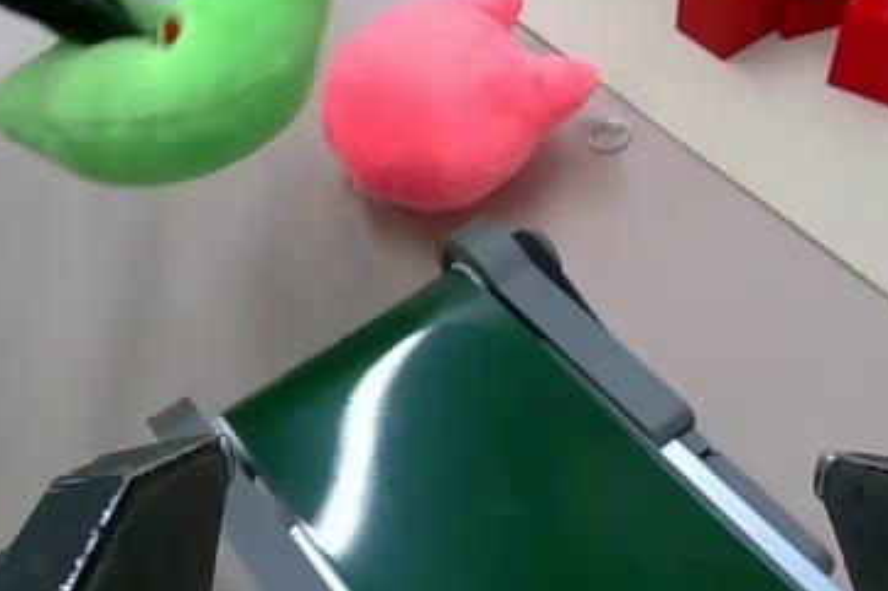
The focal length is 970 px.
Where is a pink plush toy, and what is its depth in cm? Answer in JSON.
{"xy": [440, 104], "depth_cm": 34.3}
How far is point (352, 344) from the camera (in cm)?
26.7
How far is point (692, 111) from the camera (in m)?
0.392
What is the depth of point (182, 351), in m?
0.348
